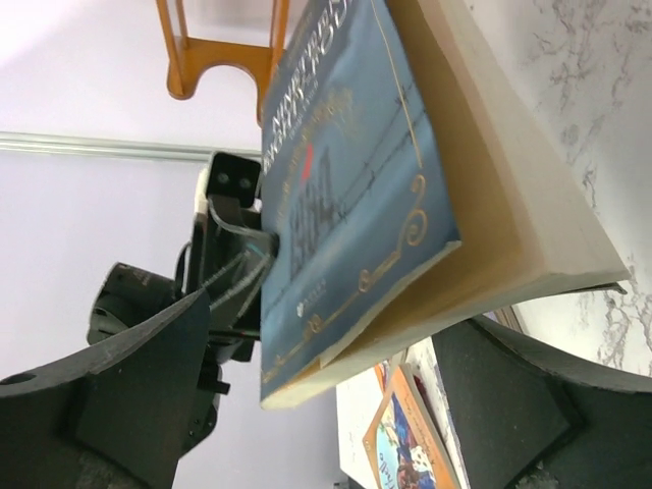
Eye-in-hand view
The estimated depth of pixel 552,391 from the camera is 3 inches.
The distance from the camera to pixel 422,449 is 15 inches.
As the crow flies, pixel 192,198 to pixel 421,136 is 35 inches.
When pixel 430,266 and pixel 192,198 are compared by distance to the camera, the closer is pixel 430,266.
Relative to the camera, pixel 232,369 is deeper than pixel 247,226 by 21 inches.
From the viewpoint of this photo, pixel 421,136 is 4 inches away.
